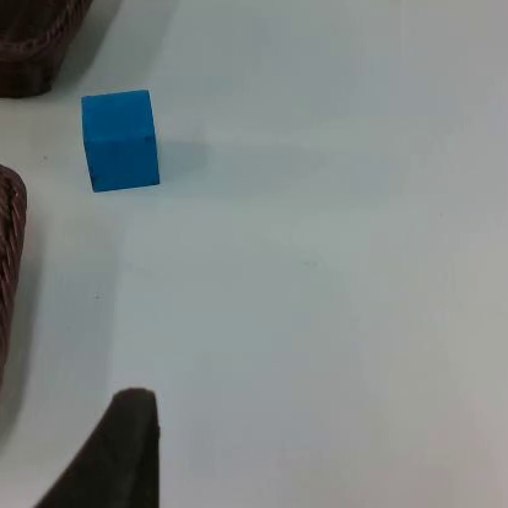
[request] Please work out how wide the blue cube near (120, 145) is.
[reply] Roughly 0.047 m
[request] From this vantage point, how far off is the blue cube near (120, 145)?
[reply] Roughly 0.503 m
